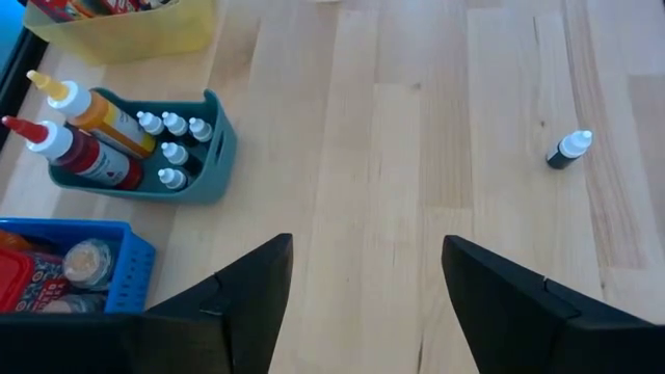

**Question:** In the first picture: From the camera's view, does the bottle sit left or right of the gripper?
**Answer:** left

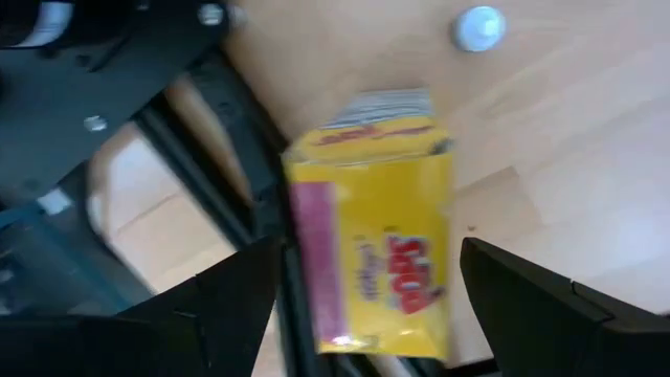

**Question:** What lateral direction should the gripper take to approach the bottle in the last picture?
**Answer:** right

